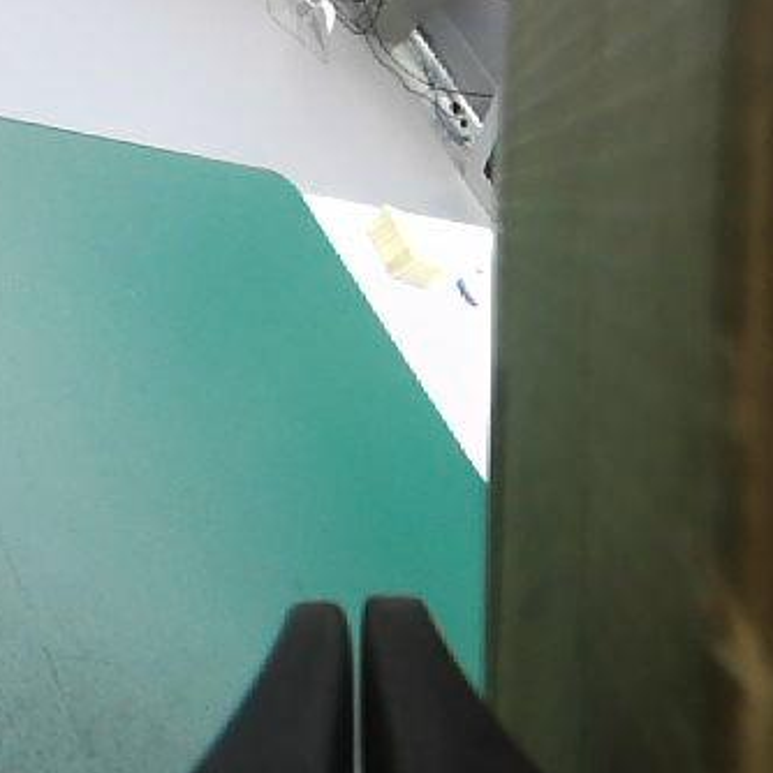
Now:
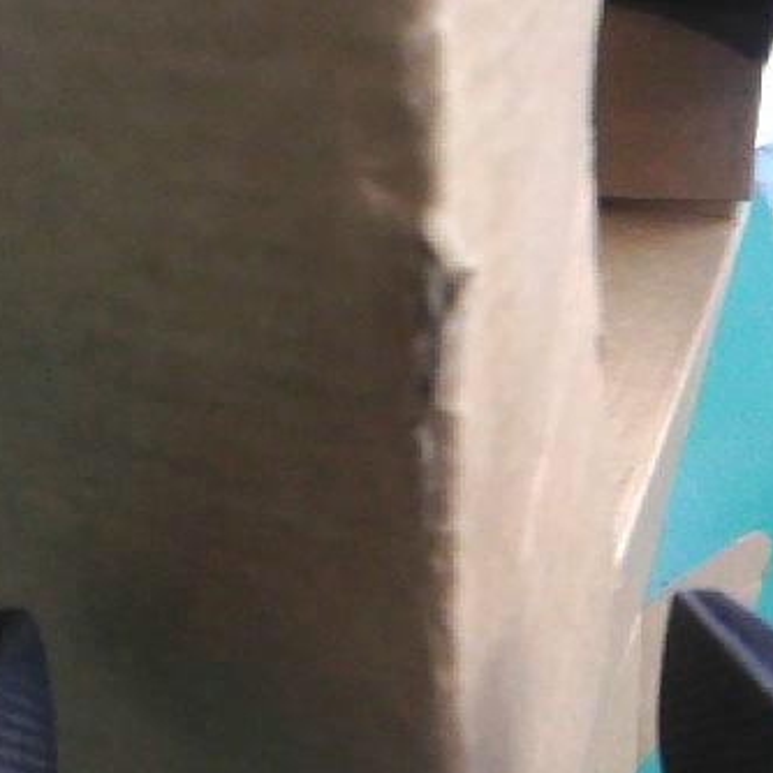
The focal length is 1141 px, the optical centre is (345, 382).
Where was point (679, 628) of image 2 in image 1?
on the gripper
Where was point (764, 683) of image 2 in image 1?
on the gripper
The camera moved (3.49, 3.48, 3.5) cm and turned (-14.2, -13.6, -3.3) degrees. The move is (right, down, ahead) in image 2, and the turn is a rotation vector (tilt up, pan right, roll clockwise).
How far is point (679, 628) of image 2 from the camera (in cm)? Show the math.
Same point in image 1: it moves with the camera, so can't triangulate
Estimated depth ≈ 11.2 cm
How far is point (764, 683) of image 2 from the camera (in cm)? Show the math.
Same point in image 1: it moves with the camera, so can't triangulate
Estimated depth ≈ 9.5 cm
